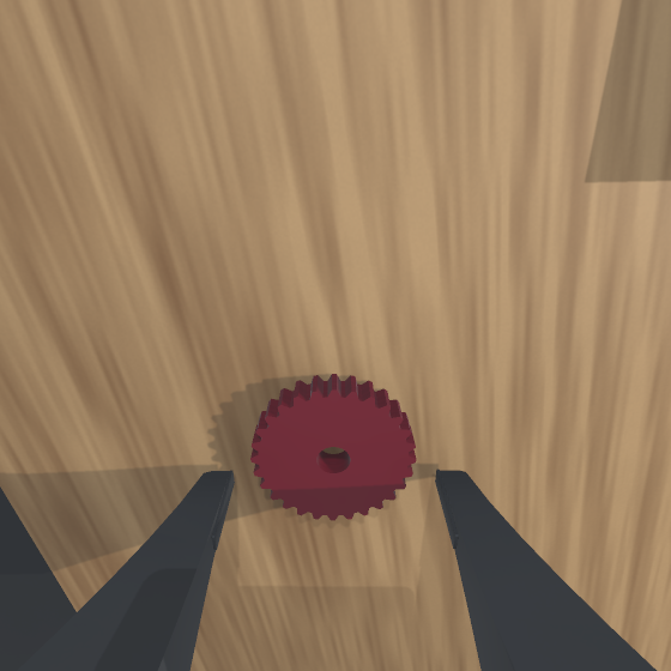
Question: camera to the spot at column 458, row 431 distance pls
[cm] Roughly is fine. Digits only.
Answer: 12

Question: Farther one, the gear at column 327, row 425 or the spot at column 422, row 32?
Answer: gear at column 327, row 425

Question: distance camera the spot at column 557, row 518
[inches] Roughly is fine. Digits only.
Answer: 5

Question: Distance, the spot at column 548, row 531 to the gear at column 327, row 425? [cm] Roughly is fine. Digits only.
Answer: 8

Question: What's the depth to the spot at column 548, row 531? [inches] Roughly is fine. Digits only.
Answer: 6

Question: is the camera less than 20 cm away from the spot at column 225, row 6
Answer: yes

